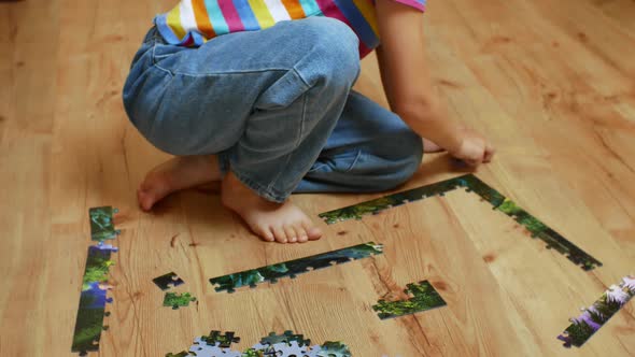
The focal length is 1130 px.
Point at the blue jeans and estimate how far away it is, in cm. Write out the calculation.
Position in the image: (272, 110)
Opposite edges: (128, 75), (421, 146)
Apparent size = sqrt((421 - 128)**2 + (146 - 75)**2) = 301 px
Real size ~ 42.0 cm
Depth = focal length * real size / apparent size = 1130 * 42.0 / 301 = 157.7 cm
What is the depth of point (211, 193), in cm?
174.7
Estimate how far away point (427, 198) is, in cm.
172.5
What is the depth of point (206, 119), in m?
1.569
